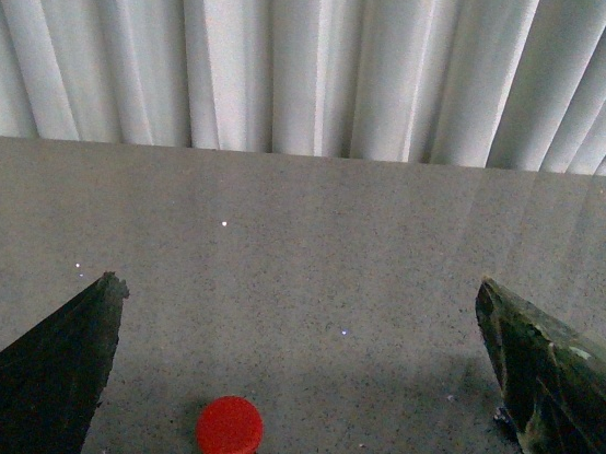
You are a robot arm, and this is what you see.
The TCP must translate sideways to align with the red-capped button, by 2.3 cm to the left.
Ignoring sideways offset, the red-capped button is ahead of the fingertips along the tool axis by 6.9 cm.
